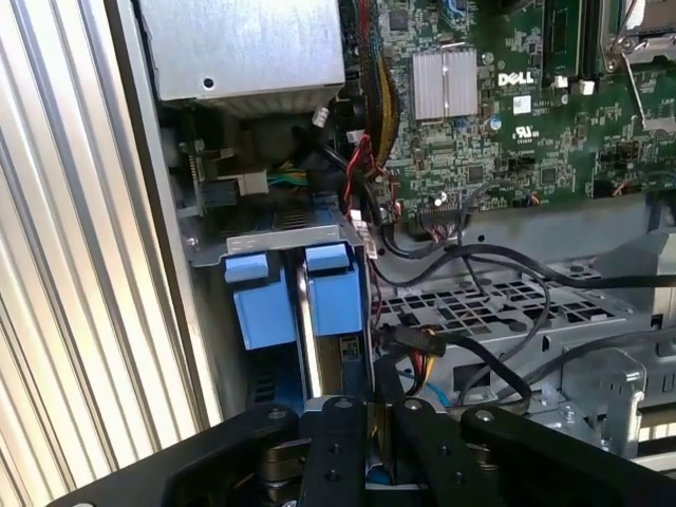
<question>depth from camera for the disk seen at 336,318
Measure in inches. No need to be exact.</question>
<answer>7 inches</answer>
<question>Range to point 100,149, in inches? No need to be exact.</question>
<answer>12 inches</answer>
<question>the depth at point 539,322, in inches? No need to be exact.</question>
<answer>10 inches</answer>
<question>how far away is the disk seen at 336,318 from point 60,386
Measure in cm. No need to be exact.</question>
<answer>29 centimetres</answer>
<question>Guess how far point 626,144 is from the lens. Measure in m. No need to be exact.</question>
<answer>0.31 metres</answer>
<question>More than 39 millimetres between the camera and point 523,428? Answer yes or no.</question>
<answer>yes</answer>
